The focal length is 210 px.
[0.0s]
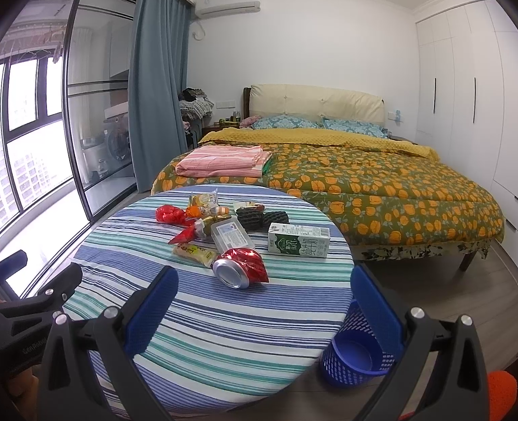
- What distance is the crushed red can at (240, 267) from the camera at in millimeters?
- About 301 millimeters
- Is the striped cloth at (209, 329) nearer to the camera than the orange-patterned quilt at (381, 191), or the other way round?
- The striped cloth
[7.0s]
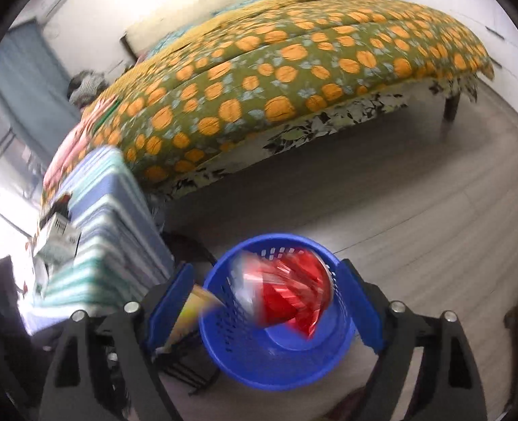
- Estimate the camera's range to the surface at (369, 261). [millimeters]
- About 480 millimeters
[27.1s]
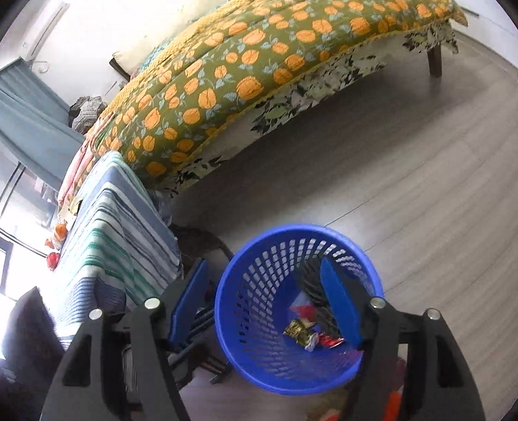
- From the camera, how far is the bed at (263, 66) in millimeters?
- About 341 millimeters
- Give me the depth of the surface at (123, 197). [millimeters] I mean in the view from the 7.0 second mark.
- About 244 millimeters
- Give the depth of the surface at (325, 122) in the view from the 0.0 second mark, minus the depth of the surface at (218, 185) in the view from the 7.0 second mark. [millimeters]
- 1314 millimeters
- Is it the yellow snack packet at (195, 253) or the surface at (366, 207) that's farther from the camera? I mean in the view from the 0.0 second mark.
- The surface at (366, 207)
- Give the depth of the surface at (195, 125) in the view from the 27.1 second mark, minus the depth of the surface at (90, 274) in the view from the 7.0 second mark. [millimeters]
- 251 millimeters
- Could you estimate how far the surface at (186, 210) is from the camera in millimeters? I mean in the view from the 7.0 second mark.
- About 787 millimeters
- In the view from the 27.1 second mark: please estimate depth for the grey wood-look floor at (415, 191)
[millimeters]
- About 438 millimeters
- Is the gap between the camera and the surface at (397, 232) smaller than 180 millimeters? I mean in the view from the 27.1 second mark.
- No
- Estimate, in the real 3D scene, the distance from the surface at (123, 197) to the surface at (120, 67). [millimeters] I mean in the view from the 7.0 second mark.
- About 2529 millimeters
